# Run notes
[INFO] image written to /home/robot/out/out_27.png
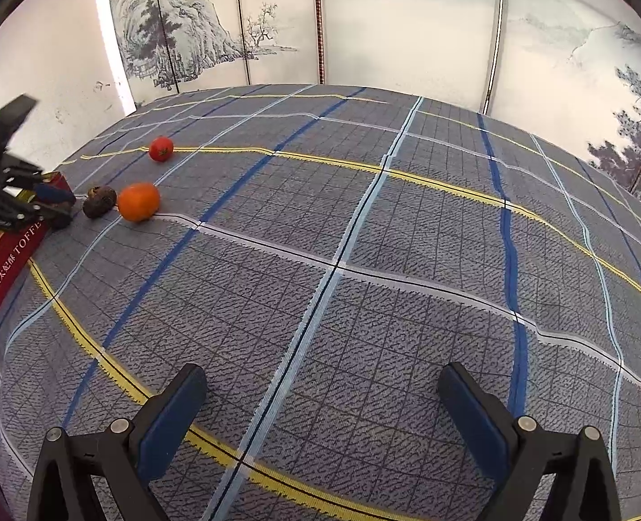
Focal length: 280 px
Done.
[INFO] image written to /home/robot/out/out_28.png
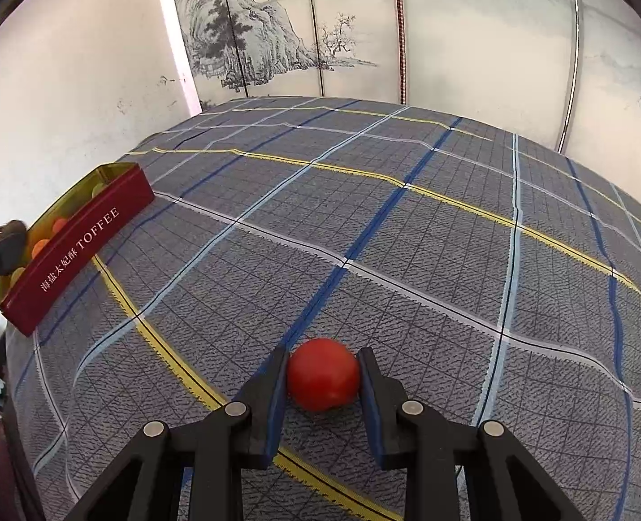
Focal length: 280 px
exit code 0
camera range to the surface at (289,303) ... 15.4cm
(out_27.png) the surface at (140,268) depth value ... 15.8cm
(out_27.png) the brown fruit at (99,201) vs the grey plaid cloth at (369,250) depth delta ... 4.3cm
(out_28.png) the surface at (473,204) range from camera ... 20.7cm
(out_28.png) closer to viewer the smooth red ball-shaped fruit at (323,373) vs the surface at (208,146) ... The smooth red ball-shaped fruit at (323,373)
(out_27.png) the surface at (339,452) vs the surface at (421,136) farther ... The surface at (421,136)
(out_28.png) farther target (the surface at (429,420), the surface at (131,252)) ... The surface at (131,252)
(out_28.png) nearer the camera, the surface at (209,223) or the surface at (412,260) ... The surface at (412,260)
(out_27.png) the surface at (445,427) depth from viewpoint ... 9.1cm
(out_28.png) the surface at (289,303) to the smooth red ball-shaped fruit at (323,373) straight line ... 6.4cm
